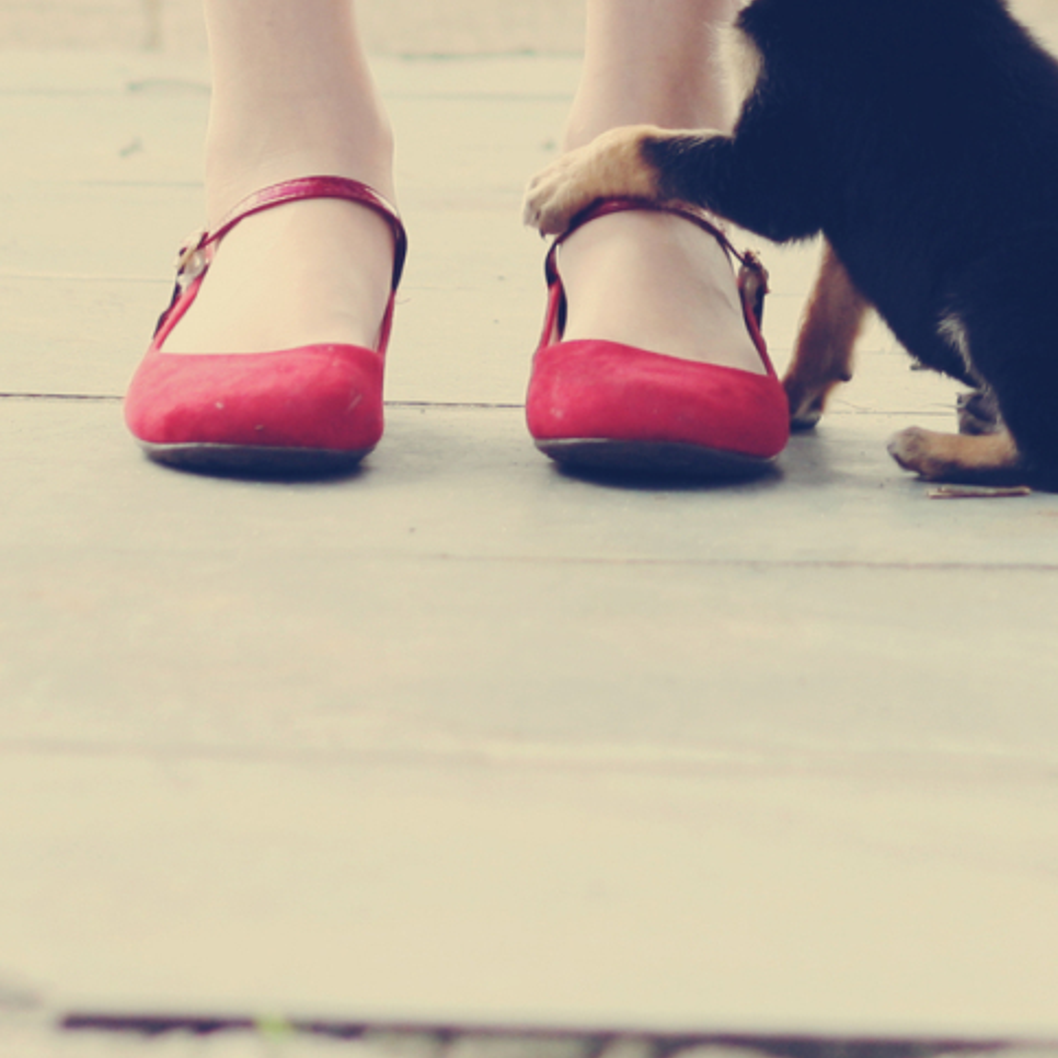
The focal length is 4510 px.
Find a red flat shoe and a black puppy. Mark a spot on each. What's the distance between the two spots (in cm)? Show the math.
Red flat shoe: at (266, 382), depth ≈ 149.8 cm
Black puppy: at (929, 130), depth ≈ 158.2 cm
Difference in the image plane ≈ 23.9 cm
Depth difference = 158.2 − 149.8 = 8.4 cm
Total distance = √(difference in the image plane² + depth difference²) = √(23.9² + 8.4²) = 25.3 cm
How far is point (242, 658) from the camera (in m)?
1.345
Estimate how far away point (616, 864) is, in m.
1.244
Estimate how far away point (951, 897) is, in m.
1.239
